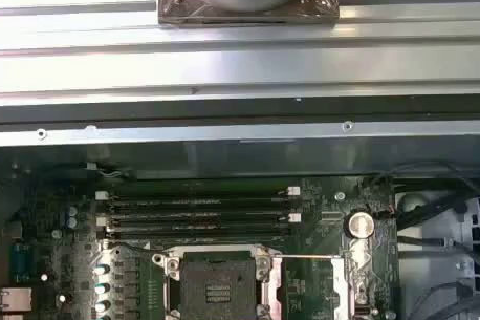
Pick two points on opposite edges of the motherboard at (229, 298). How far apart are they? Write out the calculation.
Real size ≈ 29.9 cm
Edge pixels: (5, 298), (399, 298)
Apparent size = 399 − 5 = 394 px
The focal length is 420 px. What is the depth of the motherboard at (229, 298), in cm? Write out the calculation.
Depth = focal length × real size / apparent size = 420 × 29.9 / 394 = 31.9 cm
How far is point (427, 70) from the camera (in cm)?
35.8
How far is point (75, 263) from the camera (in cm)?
33.2
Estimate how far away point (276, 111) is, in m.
0.19
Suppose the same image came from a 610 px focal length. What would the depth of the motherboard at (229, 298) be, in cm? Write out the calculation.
Depth = focal length × real size / apparent size = 610 × 29.9 / 394 = 46.3 cm
